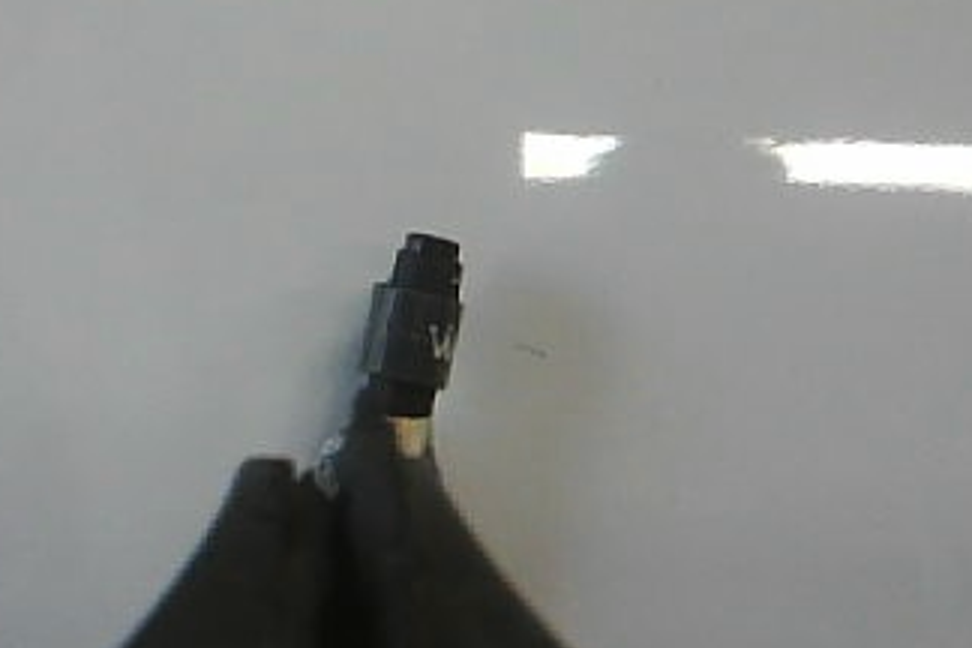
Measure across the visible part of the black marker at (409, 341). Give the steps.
Real size ≈ 2.0 cm
Endpoints: (368, 333), (453, 351)
Apparent size = √((453 - 368)² + (351 - 333)²) = 87 px
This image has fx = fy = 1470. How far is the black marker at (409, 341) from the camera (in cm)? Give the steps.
Distance from the camera = focal length · real size / apparent size = 1470 · 2.0 / 87 = 33.8 cm
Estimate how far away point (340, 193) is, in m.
0.361
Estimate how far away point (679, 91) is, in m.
0.358
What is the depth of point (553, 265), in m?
0.357
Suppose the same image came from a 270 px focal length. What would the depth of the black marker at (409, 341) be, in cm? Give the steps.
Distance from the camera = focal length · real size / apparent size = 270 · 2.0 / 87 = 6.2 cm
